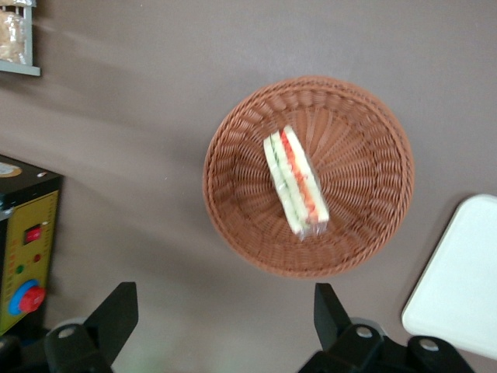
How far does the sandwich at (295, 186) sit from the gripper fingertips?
About 9.3 in
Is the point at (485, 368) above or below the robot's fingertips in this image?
Below
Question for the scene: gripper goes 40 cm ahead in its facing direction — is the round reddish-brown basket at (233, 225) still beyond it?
No
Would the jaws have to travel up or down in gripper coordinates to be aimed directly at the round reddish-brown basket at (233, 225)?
Down
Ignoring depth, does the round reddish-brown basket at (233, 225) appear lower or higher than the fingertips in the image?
Higher
